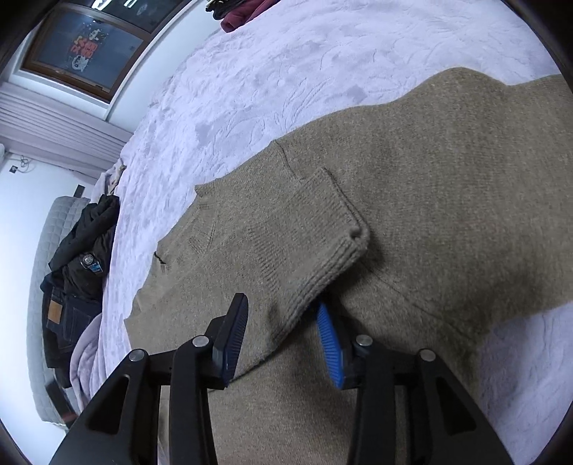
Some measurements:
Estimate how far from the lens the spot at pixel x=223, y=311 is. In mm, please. 162 millimeters
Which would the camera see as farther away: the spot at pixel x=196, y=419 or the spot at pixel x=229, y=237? The spot at pixel x=229, y=237
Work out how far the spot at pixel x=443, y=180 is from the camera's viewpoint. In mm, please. 82 millimeters
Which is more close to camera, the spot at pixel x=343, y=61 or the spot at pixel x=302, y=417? The spot at pixel x=302, y=417
